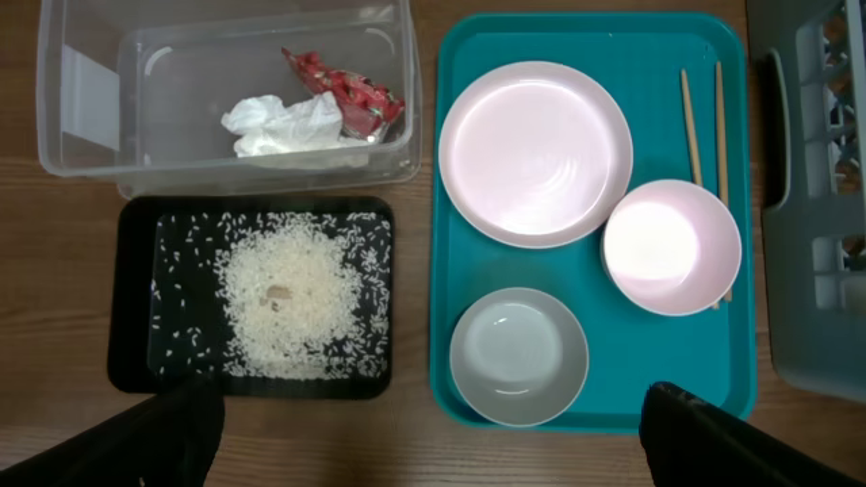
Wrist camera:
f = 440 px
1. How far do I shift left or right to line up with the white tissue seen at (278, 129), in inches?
Left 5.8 in.
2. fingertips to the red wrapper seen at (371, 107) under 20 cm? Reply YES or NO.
NO.
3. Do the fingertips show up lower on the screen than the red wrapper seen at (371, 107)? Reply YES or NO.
YES.
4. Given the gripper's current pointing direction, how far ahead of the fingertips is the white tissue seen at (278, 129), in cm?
35.0 cm.
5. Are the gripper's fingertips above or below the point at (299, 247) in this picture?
Below.
